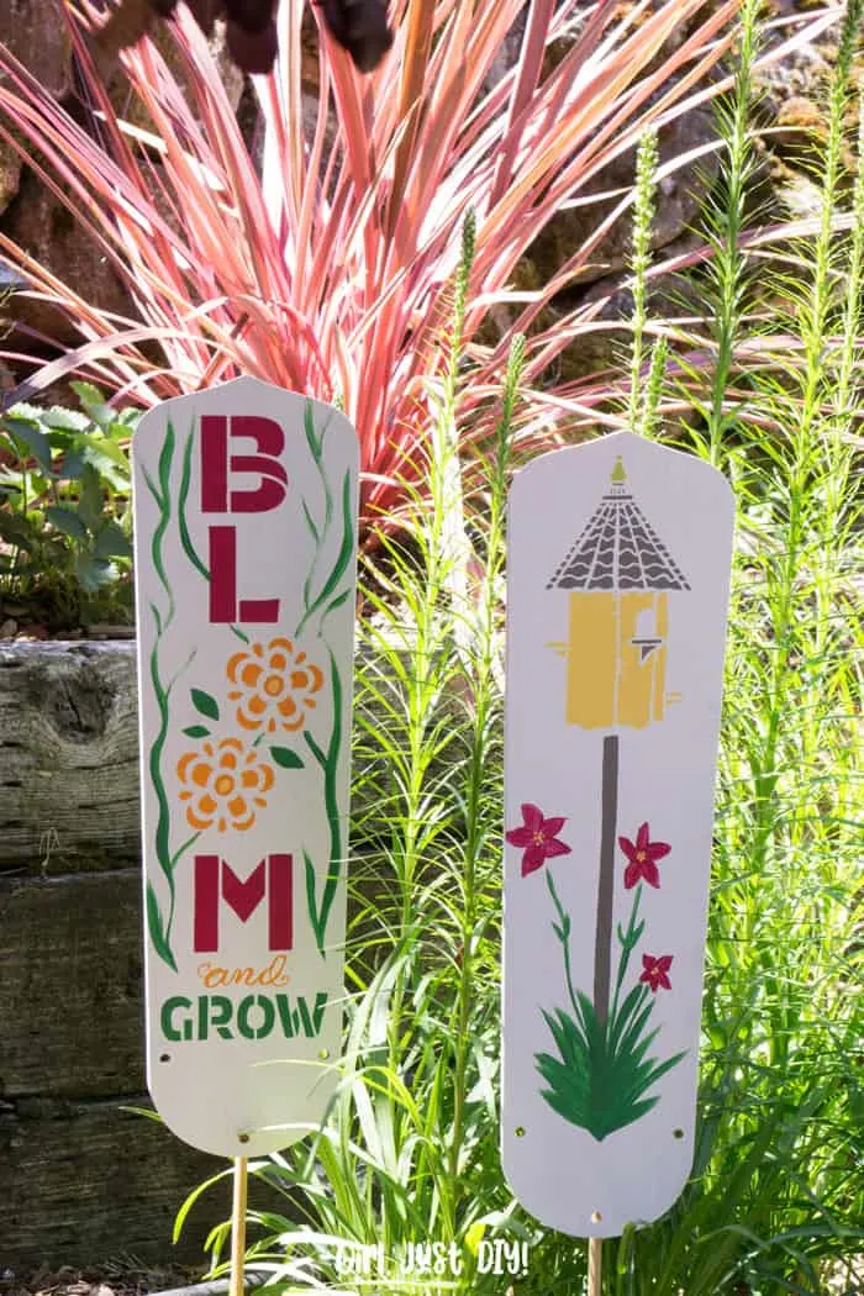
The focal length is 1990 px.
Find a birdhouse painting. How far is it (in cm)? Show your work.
Position in the image: (611, 822)
Edge pixels: (593, 1229), (625, 433)
Apparent size = √((625 − 593)² + (1229 − 433)²) = 797 px
Physical size ≈ 44.9 cm
Depth = focal length × physical size ÷ apparent size = 1990 × 44.9 ÷ 797 = 112.1 cm
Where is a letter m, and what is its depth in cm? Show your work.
Position in the image: (243, 899)
Edge pixels: (194, 901), (293, 897)
Apparent size = √((293 − 194)² + (901 − 897)²) = 99 px
Physical size ≈ 5.9 cm
Depth = focal length × physical size ÷ apparent size = 1990 × 5.9 ÷ 99 = 118.6 cm
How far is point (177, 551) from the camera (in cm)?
116.7
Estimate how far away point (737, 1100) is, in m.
1.232
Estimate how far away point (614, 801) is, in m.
1.123
